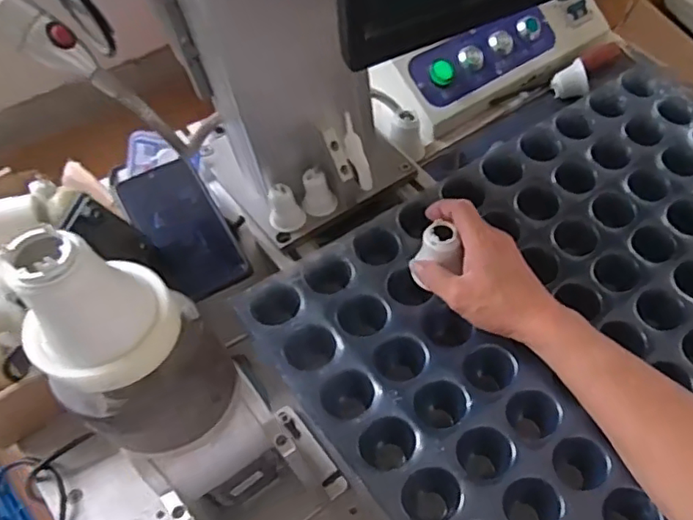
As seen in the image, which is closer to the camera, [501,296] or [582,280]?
[501,296]

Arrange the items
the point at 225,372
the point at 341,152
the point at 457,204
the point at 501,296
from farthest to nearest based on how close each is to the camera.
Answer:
1. the point at 341,152
2. the point at 457,204
3. the point at 501,296
4. the point at 225,372

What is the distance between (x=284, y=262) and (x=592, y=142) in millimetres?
353

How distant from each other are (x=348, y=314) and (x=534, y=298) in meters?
0.165

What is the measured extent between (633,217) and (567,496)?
0.304 meters

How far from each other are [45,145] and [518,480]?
64.49 inches

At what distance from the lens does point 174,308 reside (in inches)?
12.00

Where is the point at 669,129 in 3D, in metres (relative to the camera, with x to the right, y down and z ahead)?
(0.357, -0.146, 0.614)

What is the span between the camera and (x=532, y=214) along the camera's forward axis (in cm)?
56.9

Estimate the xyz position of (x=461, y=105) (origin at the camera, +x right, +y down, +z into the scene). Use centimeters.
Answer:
(14.9, -19.1, 75.0)

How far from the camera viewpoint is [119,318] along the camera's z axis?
0.279 meters

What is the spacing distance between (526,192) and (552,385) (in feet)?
0.711

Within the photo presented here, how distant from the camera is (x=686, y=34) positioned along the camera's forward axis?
1.580 metres

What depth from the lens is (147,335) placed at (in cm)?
28.9

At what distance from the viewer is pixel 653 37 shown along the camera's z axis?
1.660 m

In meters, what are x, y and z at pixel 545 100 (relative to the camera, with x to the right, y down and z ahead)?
(0.264, -0.209, 0.766)

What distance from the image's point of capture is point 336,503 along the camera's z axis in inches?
18.73

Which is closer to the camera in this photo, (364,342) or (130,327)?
(130,327)

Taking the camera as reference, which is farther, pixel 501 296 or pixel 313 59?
pixel 313 59

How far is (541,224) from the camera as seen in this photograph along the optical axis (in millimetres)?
562

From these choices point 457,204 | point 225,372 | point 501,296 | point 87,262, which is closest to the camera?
point 87,262

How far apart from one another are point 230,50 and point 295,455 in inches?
12.73

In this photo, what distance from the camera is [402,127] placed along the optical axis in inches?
27.49
